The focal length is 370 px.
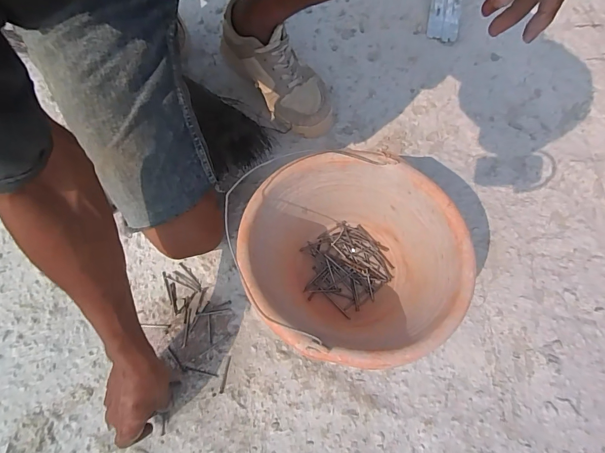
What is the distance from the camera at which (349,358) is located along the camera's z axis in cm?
37.2

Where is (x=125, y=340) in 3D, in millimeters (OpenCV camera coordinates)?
(-187, 120, 386)

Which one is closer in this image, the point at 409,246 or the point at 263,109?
the point at 409,246

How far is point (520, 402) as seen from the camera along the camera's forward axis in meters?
0.516

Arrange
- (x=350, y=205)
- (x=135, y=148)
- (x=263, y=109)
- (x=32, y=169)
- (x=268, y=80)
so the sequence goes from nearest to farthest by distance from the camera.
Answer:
(x=32, y=169) → (x=135, y=148) → (x=350, y=205) → (x=268, y=80) → (x=263, y=109)

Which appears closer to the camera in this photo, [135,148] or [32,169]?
[32,169]

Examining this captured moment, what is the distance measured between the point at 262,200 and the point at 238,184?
0.183 m

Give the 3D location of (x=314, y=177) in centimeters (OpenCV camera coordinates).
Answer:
(1.5, -6.1, 45.6)

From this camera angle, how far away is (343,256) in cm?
57.8

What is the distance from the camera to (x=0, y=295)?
22.64 inches

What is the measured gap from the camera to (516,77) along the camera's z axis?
0.686m

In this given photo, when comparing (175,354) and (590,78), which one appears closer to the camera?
(175,354)

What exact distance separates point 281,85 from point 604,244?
577mm

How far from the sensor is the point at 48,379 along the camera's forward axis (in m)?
0.533

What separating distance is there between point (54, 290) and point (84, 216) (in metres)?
0.328

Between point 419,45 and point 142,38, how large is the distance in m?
0.505

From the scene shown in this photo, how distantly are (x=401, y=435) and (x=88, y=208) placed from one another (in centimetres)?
48.5

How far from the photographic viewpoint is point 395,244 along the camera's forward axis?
553 millimetres

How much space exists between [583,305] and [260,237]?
0.501 meters

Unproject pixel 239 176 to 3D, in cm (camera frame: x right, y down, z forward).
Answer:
(-10.4, -8.2, 60.4)

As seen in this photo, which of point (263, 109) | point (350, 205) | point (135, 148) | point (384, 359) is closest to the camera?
point (384, 359)

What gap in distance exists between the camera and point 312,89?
2.072ft

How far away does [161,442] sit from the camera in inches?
19.88
